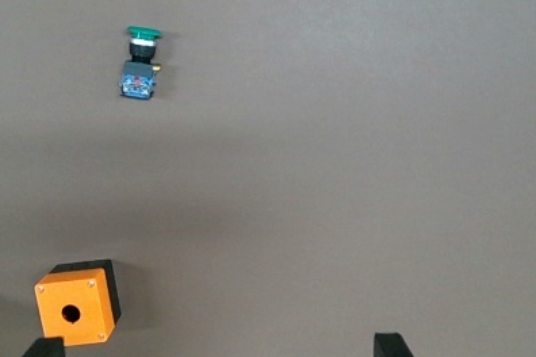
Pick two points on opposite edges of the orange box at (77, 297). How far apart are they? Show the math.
Actual span ≈ 9.4 cm
Opposite edges: (73, 264), (83, 343)
Span in the image = √((83 − 73)² + (343 − 264)²) = 80 px
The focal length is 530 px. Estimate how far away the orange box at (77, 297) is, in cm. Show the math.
Distance = focal length × actual span ÷ span in the image = 530 × 9.4 ÷ 80 = 62.3 cm
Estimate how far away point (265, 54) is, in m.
0.605
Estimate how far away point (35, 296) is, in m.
0.596
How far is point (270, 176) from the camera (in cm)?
62.9
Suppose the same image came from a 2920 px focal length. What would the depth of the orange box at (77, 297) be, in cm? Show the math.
Distance = focal length × actual span ÷ span in the image = 2920 × 9.4 ÷ 80 = 343.1 cm
